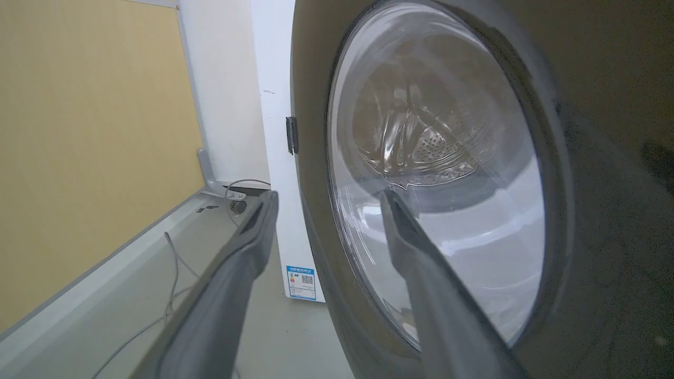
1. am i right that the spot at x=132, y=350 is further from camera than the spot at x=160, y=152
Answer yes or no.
No.
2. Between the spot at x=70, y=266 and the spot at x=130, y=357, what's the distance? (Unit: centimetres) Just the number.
31.1
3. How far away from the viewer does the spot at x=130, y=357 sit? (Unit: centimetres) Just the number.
56.1
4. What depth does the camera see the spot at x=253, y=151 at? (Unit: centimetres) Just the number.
110.2
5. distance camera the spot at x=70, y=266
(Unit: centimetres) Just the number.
65.2
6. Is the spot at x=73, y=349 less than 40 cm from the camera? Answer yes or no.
No.
